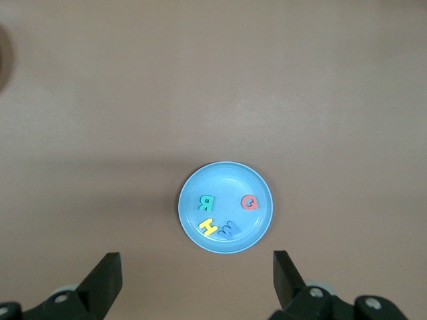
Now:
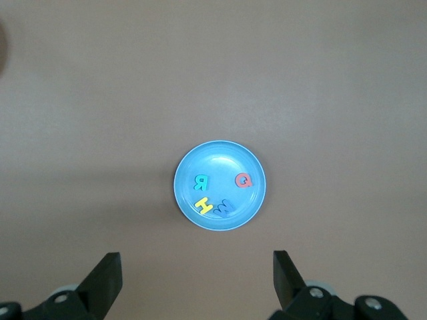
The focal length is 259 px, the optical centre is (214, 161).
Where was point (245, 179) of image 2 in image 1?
[251, 200]
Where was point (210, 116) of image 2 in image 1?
[218, 135]
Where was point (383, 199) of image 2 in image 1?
[394, 226]
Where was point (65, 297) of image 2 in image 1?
on the gripper
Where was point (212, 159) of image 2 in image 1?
[218, 179]
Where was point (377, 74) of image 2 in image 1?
[393, 97]
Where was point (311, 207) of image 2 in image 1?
[318, 231]
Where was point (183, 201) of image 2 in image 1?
[187, 221]
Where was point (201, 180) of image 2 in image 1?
[207, 200]
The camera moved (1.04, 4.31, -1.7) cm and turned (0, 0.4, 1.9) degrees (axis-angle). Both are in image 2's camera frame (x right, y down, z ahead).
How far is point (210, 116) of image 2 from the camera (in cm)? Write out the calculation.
Match in image 1: (218, 135)
Lens distortion: small
Without the rotation = (218, 135) rotated by (0, -0.4, -1.9) degrees = (215, 135)
Disparity in y = 135 - 116 = 19 px
Pixels from centre = 135 - 161 = -26 px
Depth = (focal length * move down - pixels from centre * move ahead) / disparity = (259 * 4.31 - (-26) * (-1.7)) / 19 = (1116.29 - 44.2) / 19 = 1072.09 / 19 = 56.4 cm
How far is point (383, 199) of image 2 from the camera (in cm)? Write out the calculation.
Match in image 1: (394, 226)
Lens distortion: small
Without the rotation = (394, 226) rotated by (0, -0.4, -1.9) degrees = (393, 220)
Disparity in y = 220 - 199 = 21 px
Pixels from centre = 220 - 161 = 59 px
Depth = (focal length * move down - pixels from centre * move ahead) / disparity = (259 * 4.31 - 59 * (-1.7)) / 21 = (1116.29 - (-100.3)) / 21 = 1216.59 / 21 = 57.9 cm
